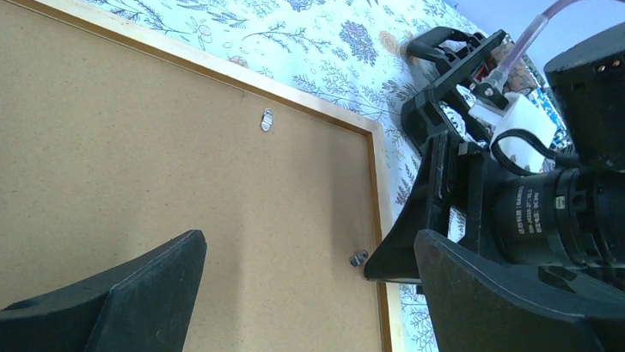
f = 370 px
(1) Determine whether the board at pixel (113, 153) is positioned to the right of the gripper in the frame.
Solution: no
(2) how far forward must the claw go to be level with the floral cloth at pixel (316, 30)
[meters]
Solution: Something like 0.300 meters.
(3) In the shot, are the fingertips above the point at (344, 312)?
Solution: Yes.
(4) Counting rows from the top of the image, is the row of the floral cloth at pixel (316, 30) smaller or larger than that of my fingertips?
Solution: The row number is smaller for the floral cloth at pixel (316, 30).
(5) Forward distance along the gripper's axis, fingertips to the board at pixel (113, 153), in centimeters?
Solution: 8.2 centimeters or so.
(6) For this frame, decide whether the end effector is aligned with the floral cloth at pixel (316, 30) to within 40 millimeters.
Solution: no
